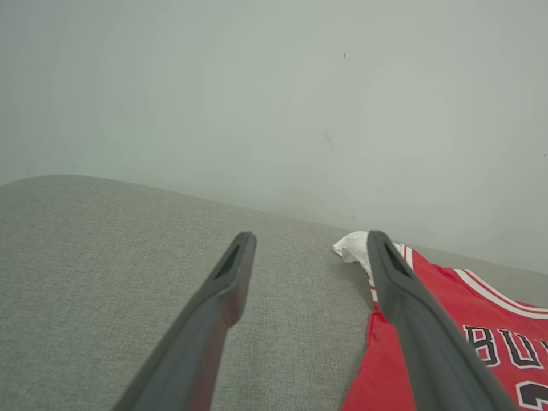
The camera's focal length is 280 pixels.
**Question:** Looking at this photo, is pixel x=179, y=227 or pixel x=410, y=53 farther from where the picture was taken?
**Answer:** Pixel x=410, y=53.

**Question:** Work out how far pixel x=343, y=150 is from the camera's viewpoint. A rough figure will do. Say it as you would aloud.
**Answer:** Sixty-two centimetres.

**Question:** Which is at less depth: pixel x=496, y=166 or pixel x=99, y=316?
**Answer:** Pixel x=99, y=316.

**Question:** How far away does pixel x=126, y=177 sit from the point where this was shot? A rough figure will do. Say it as you would aloud.
**Answer:** Sixty-six centimetres.

**Question:** How distant is pixel x=99, y=316 from pixel x=179, y=227? A rough figure will do. Say it as you would aloud.
**Answer:** Thirteen centimetres.

**Question:** What's the spatial distance between pixel x=343, y=150 and pixel x=339, y=135? A rough figure will do. Say it as you would aloud.
**Answer:** Four centimetres.

**Question:** In this picture, how far from the camera is pixel x=339, y=135? A rough figure will do. Say it as you would aloud.
**Answer:** Sixty-one centimetres.

